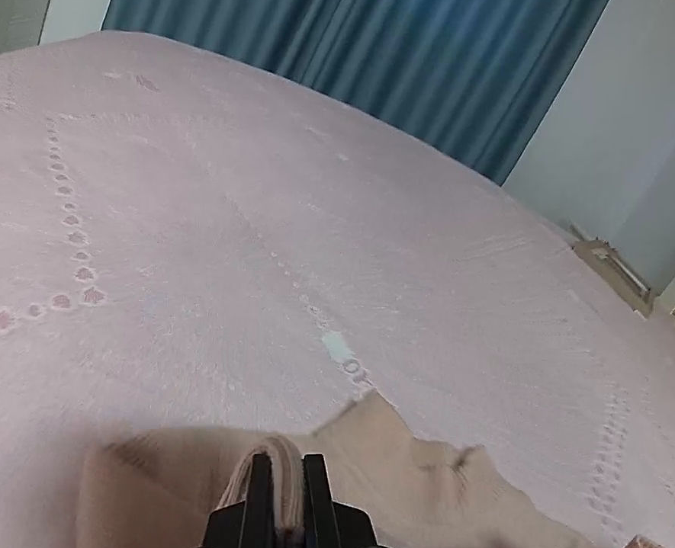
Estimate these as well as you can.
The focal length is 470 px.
* **estimated depth of the pink bedspread at x=139, y=247 (centimetres):** 37
* **the surface at x=284, y=402 to the pink bedspread at x=139, y=247 straight line (centimetres):** 18
* **farthest of the surface at x=85, y=9 and the surface at x=163, y=224:** surface at x=85, y=9
